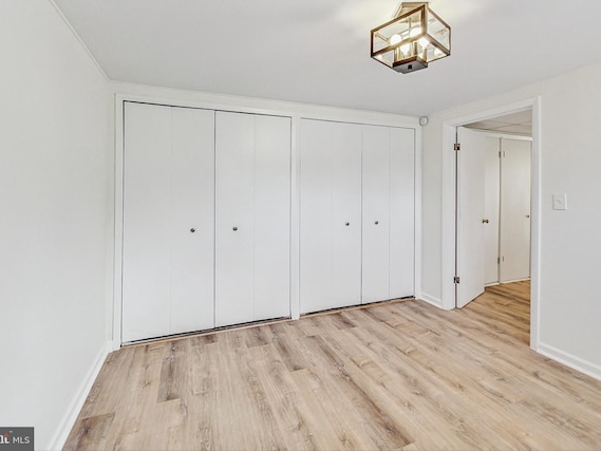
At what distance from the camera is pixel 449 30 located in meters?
1.51

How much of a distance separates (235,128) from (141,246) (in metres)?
1.39

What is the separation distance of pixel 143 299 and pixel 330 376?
1.74m

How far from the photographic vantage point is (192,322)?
108 inches

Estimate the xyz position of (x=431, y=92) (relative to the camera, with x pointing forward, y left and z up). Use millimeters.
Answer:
(2720, -1218, 1238)

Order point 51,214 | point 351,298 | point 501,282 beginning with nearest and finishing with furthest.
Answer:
point 51,214
point 351,298
point 501,282

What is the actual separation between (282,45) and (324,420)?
231 cm

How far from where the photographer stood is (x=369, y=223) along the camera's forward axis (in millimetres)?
3458

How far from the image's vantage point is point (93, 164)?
2078mm

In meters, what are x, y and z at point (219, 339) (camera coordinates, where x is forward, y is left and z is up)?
(2.69, 0.75, -1.05)

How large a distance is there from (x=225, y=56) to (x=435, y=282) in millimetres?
3222

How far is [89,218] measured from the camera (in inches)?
78.5

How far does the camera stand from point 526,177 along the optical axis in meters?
4.44

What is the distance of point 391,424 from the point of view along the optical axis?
1.66 metres

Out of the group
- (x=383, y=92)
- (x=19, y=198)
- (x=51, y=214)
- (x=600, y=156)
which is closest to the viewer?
(x=19, y=198)

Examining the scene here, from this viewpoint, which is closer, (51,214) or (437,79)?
(51,214)

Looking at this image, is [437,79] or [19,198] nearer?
[19,198]

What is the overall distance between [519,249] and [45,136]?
18.2 feet

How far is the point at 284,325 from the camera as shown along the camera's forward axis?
2.99 m

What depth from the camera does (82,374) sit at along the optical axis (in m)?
1.89

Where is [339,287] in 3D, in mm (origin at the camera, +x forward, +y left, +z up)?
(3356, -449, -717)

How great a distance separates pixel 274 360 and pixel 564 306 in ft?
7.70

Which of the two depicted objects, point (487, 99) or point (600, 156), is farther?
point (487, 99)
